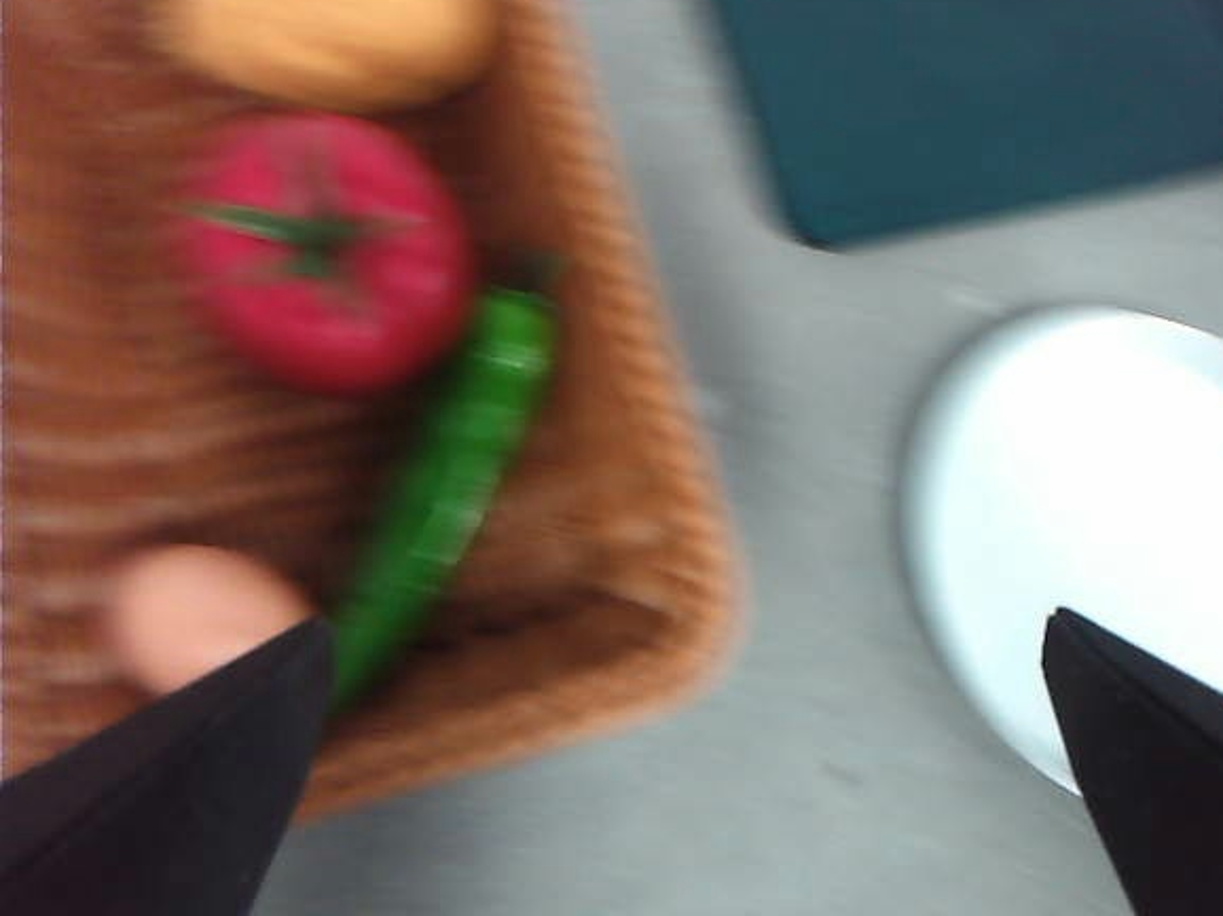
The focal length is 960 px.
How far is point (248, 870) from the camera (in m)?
0.104
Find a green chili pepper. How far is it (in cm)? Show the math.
Location: (443, 481)
Opposite edges: (338, 709), (536, 297)
Span in the image = √((536 - 338)² + (709 - 297)²) = 457 px
Real span ≈ 13.8 cm
Depth = focal length × real span / span in the image = 960 × 13.8 / 457 = 29.0 cm
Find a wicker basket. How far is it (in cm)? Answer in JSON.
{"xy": [633, 538], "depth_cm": 30.2}
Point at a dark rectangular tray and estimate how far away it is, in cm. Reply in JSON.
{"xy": [984, 58], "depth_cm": 42.5}
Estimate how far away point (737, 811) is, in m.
0.323
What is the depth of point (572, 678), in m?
0.264
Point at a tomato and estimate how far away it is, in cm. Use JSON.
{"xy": [326, 252], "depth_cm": 27.4}
